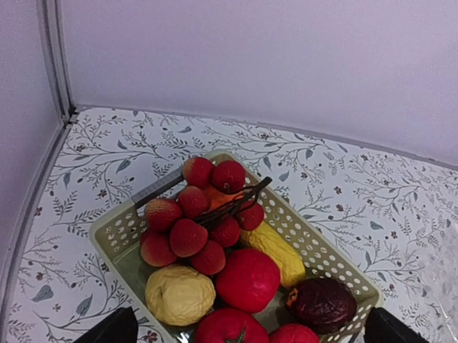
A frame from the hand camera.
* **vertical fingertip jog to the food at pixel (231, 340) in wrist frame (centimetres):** down: 15
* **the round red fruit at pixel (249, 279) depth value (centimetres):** 28
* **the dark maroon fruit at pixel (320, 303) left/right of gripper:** right
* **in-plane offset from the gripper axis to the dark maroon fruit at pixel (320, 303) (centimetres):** right: 8, down: 15
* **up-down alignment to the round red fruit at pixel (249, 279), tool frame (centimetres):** down: 12
